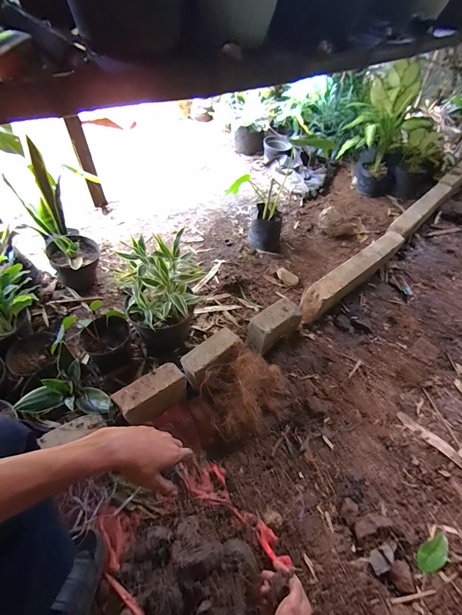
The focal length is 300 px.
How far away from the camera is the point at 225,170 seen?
83.81 inches

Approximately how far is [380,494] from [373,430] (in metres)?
0.167

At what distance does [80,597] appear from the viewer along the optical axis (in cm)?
54.9

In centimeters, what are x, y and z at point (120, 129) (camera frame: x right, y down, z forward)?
(-83.4, -134.9, 223.6)

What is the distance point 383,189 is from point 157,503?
1.817m

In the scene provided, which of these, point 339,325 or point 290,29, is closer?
point 290,29

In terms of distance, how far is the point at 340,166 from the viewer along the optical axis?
1853 mm

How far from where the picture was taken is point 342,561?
650mm

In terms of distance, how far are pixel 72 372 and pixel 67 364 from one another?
0.025 meters

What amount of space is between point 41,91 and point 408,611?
1.104 metres

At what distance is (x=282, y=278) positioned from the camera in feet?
3.929

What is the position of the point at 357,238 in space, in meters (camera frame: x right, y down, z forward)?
(0.616, -0.335, 1.441)

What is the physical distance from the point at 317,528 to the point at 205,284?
0.836 meters

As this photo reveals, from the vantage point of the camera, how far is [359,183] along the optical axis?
1703 mm

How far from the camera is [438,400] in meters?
0.929

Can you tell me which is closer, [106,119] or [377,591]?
[377,591]

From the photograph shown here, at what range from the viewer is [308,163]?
1.718 metres

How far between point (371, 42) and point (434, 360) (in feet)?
3.152

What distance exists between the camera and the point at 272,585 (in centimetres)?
52.1

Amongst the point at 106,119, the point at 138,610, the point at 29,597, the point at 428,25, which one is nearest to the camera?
the point at 29,597

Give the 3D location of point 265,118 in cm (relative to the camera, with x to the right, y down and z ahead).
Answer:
(20.0, -110.7, 173.0)

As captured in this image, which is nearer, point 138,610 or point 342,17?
point 138,610

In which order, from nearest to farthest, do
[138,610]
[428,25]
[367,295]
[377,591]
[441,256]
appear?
[138,610], [377,591], [428,25], [367,295], [441,256]
